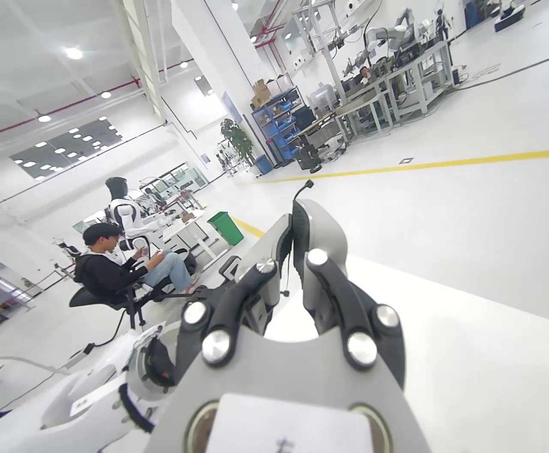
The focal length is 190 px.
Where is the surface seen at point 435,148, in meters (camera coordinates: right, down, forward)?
(1.575, -0.692, 2.079)

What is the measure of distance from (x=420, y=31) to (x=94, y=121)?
8309 millimetres

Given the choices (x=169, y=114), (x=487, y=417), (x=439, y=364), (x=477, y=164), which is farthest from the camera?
(x=169, y=114)

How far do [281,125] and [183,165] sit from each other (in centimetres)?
396.4

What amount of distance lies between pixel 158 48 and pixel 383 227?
291.93 inches

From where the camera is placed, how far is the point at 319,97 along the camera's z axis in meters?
3.86

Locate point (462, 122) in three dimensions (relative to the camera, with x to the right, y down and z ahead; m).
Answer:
(1.994, -1.040, 2.228)

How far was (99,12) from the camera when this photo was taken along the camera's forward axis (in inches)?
164.50

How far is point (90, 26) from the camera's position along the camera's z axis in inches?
168.08

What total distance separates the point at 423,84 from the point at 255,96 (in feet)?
11.86

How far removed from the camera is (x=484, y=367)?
0.25 meters

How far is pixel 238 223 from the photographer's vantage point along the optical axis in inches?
133.75

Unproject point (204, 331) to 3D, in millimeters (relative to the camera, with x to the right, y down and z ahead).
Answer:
(-31, 43, 68)

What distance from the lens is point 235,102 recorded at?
4962 millimetres

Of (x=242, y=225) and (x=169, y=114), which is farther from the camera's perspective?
(x=169, y=114)

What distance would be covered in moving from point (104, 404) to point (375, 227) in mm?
1656

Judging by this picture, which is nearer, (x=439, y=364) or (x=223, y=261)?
(x=439, y=364)

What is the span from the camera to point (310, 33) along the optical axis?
11.434 feet

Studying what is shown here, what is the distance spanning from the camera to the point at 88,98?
5532 mm

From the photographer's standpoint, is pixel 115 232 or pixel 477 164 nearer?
pixel 477 164

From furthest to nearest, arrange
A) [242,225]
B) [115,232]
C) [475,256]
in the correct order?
[242,225] > [115,232] > [475,256]

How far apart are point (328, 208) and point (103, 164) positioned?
7.08m

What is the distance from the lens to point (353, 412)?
0.155 feet
